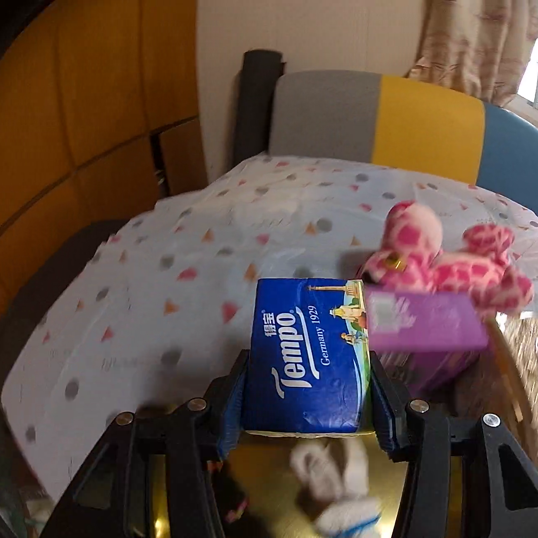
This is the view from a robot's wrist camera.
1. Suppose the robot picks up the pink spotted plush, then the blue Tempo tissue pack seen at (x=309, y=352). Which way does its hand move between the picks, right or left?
left
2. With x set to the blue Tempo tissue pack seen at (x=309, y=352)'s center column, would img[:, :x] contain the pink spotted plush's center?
no
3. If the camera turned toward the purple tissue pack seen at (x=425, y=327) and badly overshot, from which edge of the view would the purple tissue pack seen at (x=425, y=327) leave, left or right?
left
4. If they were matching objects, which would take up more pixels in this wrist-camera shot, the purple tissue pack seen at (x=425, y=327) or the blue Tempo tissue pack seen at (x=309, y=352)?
the blue Tempo tissue pack
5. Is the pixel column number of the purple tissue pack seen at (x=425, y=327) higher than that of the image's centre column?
yes
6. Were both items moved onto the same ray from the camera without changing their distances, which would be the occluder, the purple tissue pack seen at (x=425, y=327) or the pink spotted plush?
the purple tissue pack
